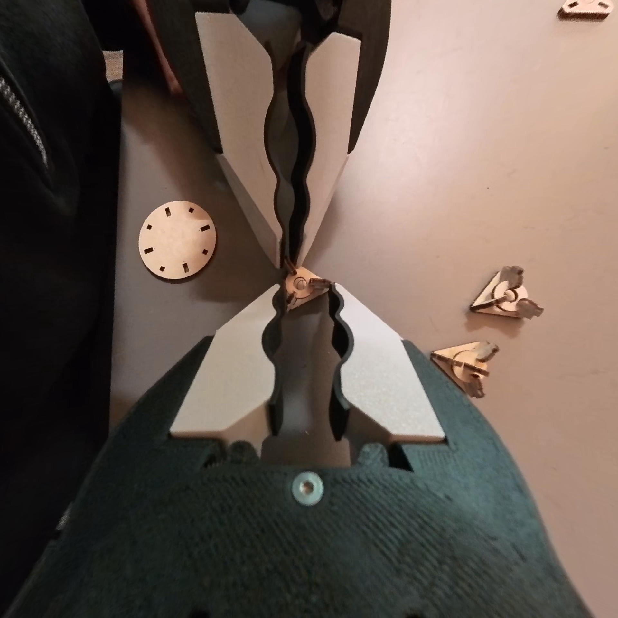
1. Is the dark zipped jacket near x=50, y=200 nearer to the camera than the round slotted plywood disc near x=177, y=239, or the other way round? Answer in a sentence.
Looking at the round slotted plywood disc near x=177, y=239 and the dark zipped jacket near x=50, y=200, what sits nearer the lens is the dark zipped jacket.
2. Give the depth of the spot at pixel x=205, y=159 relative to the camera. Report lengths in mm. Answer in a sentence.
The range from the camera to the spot at pixel x=205, y=159 is 178 millimeters.
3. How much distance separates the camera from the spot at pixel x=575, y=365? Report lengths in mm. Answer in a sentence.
The spot at pixel x=575, y=365 is at a depth of 147 millimeters.
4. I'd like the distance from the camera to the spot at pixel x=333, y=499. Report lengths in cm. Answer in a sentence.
Seen from the camera, the spot at pixel x=333, y=499 lies at a depth of 4.8 centimeters.
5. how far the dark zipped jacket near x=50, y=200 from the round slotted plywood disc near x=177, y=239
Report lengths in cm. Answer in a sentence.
The straight-line distance between the dark zipped jacket near x=50, y=200 and the round slotted plywood disc near x=177, y=239 is 6.0 centimeters.
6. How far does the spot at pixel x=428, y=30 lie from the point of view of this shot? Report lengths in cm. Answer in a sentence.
The range from the camera to the spot at pixel x=428, y=30 is 17.4 centimeters.
